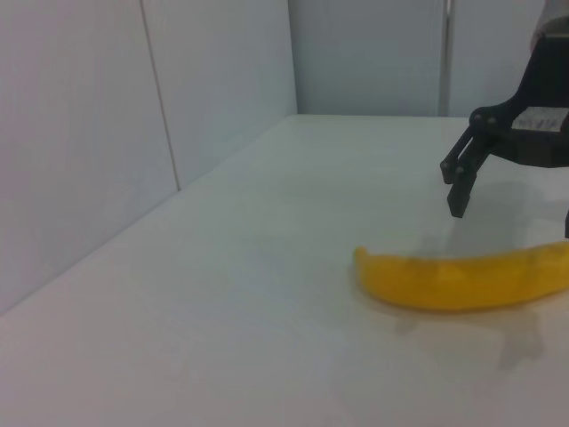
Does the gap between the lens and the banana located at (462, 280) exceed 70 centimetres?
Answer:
No.
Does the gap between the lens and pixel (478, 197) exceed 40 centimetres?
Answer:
Yes.
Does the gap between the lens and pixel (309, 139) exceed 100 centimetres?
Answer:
No.
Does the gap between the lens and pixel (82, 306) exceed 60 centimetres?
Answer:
No.
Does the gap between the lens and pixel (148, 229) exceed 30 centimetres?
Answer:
Yes.
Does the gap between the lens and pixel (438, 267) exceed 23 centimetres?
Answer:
Yes.
